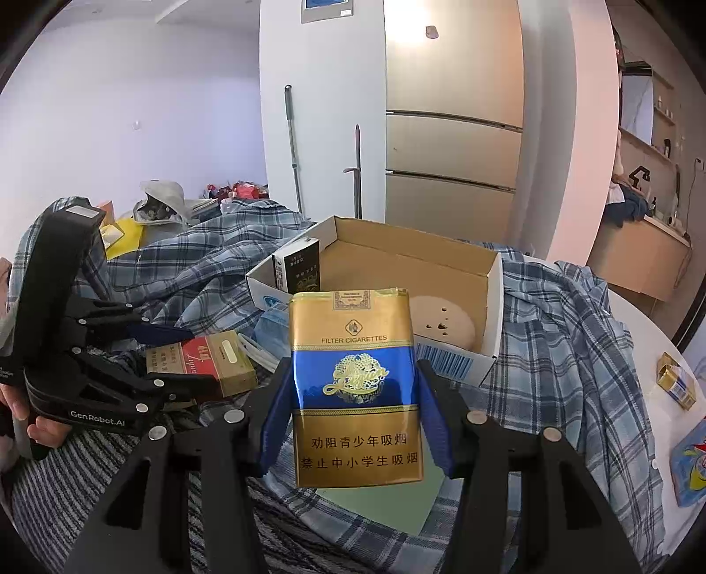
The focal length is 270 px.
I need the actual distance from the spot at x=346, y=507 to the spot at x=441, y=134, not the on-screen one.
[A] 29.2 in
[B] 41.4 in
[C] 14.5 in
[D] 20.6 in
B
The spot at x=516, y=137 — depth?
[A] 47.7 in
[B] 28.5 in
B
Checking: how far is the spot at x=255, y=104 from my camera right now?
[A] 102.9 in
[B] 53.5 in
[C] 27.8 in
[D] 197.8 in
A
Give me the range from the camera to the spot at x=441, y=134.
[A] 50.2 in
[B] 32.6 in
B
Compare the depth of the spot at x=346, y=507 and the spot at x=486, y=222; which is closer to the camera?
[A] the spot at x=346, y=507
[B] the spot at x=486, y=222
A
